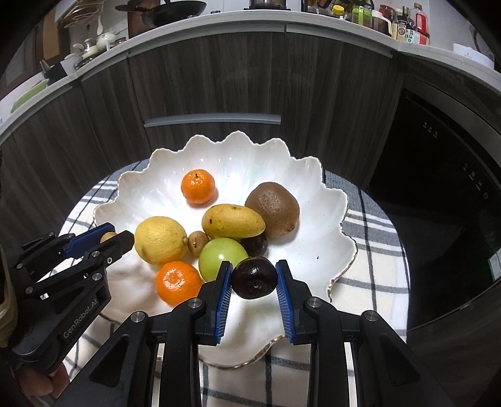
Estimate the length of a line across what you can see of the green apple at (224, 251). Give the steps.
True span ≈ 4.4 cm
Endpoints: (198, 269), (239, 242)
Span in pixels = √((239 − 198)² + (269 − 242)²) = 49 px
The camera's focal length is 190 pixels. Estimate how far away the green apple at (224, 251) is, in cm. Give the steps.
Depth = focal length × true span ÷ span in pixels = 190 × 4.4 ÷ 49 = 17.1 cm
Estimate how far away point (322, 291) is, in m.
0.132
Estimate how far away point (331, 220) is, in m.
0.182
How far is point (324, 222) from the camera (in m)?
0.190
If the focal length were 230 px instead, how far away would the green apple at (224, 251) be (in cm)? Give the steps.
Depth = focal length × true span ÷ span in pixels = 230 × 4.4 ÷ 49 = 20.7 cm
